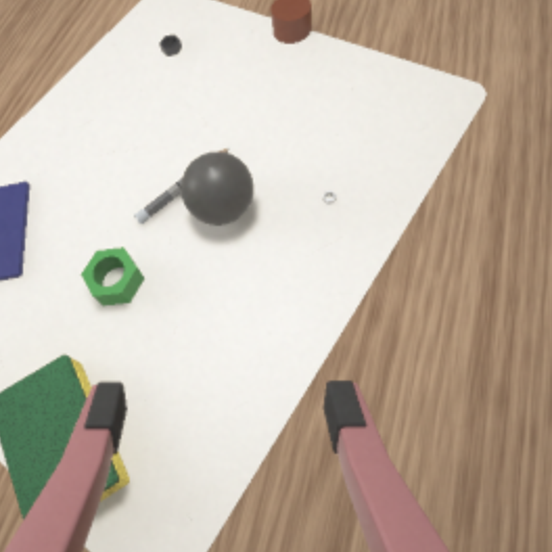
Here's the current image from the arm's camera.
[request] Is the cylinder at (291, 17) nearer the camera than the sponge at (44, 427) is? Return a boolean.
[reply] false
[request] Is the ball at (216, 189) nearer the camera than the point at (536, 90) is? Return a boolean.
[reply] true
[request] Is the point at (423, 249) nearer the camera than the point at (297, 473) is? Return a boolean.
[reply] false
